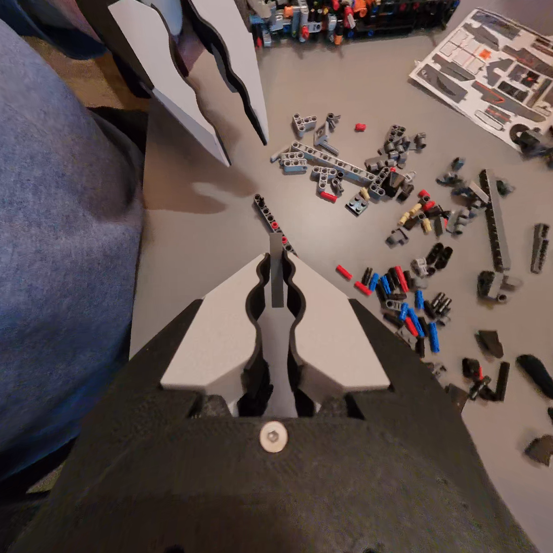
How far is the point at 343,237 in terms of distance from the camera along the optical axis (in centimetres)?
21.5

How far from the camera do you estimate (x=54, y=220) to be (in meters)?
0.138

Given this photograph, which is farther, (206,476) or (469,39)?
(469,39)

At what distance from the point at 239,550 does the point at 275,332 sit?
0.156m

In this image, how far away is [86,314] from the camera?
0.516 ft

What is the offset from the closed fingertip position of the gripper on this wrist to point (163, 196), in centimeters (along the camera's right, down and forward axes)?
(-10.7, -6.0, 6.6)

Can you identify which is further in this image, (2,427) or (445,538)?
(2,427)

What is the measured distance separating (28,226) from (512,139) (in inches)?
16.47

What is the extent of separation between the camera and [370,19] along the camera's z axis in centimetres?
26.2

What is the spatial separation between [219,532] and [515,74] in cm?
45.2

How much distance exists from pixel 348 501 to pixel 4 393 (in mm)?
184

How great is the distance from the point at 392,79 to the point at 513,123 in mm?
137

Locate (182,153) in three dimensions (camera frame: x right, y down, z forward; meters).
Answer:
(-0.093, -0.122, 0.230)

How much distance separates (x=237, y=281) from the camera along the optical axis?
0.343ft

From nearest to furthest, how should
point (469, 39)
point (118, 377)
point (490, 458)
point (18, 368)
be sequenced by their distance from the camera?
point (118, 377) → point (18, 368) → point (490, 458) → point (469, 39)

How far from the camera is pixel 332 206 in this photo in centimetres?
22.2

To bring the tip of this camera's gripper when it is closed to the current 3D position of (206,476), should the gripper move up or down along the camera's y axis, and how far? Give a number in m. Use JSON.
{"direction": "down", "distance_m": 0.053}

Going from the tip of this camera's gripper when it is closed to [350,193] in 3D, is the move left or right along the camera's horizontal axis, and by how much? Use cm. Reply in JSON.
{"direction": "right", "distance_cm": 7.2}

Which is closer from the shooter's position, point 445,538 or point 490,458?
point 445,538

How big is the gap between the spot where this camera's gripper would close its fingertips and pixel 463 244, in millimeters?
186

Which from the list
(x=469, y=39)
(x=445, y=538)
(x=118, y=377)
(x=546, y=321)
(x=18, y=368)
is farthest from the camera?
(x=469, y=39)

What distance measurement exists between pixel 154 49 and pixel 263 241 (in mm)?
144

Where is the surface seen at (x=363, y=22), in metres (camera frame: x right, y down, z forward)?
(0.100, -0.291, 0.266)

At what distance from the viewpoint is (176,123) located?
23.8 centimetres

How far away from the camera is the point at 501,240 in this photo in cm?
21.0

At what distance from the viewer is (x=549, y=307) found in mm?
204

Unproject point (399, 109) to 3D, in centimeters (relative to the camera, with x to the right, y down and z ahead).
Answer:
(13.3, -18.1, 25.1)
